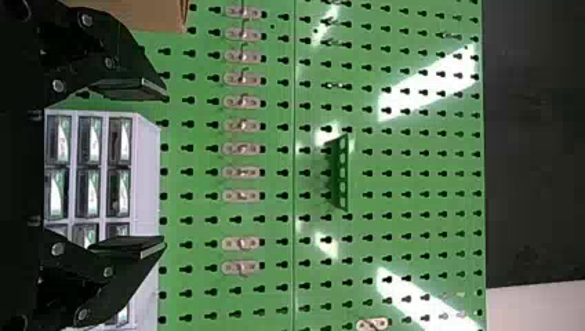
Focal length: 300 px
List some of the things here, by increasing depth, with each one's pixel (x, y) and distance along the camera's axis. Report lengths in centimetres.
- metal hook: [243, 244]; 64.9 cm
- green pegboard: [323, 159]; 69.7 cm
- metal hook: [331, 42]; 71.6 cm
- metal hook: [444, 35]; 77.3 cm

